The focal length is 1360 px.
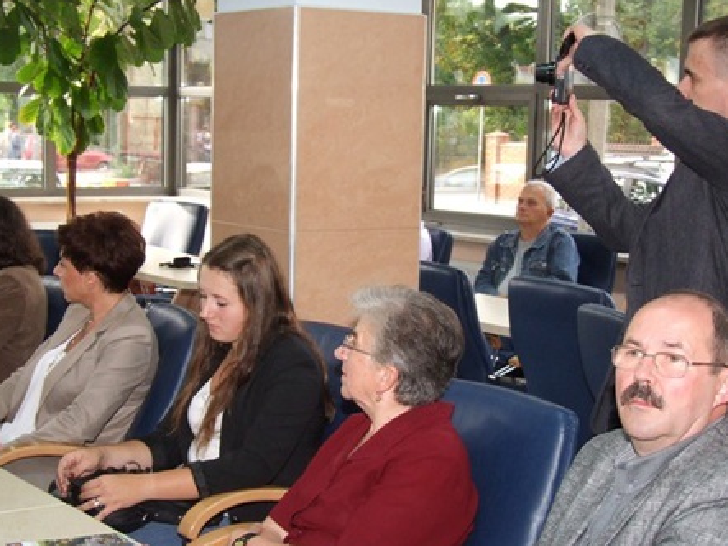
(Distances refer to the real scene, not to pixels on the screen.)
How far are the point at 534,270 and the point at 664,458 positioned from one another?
14.4 ft

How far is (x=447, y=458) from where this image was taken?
2.55m

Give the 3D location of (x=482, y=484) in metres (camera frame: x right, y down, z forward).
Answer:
(0.23, 0.41, 2.60)

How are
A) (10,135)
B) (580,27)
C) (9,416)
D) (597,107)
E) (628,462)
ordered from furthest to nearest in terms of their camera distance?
(10,135), (597,107), (9,416), (580,27), (628,462)

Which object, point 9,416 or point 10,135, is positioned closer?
point 9,416

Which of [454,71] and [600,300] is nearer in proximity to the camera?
[600,300]

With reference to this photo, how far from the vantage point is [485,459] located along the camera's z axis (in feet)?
8.55

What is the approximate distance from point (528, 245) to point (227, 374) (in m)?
3.62

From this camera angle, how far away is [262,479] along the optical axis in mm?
3170

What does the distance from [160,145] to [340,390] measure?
373 inches

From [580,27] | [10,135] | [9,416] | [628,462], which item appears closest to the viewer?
[628,462]

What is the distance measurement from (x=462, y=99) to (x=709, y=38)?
6.18 m

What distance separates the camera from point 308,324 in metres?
3.49

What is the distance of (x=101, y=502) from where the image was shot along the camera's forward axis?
126 inches

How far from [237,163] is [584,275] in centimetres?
253

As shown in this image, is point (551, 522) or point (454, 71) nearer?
point (551, 522)

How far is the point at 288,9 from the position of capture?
4417 mm

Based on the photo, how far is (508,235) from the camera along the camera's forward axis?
6892 millimetres

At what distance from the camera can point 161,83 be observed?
12.2 metres

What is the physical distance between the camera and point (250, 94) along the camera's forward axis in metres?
4.64

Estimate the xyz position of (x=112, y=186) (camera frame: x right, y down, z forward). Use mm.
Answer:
(-2223, -763, 11963)

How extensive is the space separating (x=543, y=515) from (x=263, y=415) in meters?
0.93

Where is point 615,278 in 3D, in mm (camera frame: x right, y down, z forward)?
(1323, 32, 7187)
